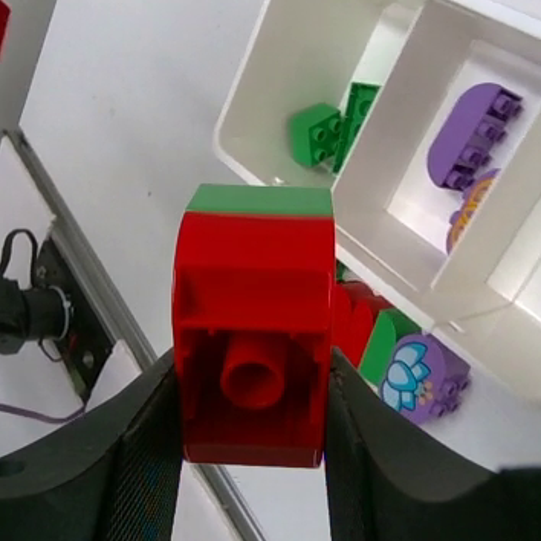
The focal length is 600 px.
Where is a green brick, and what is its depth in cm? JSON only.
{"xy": [211, 199], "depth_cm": 13.7}
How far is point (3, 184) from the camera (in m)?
0.852
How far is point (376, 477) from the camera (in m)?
0.074
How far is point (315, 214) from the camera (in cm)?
13.2
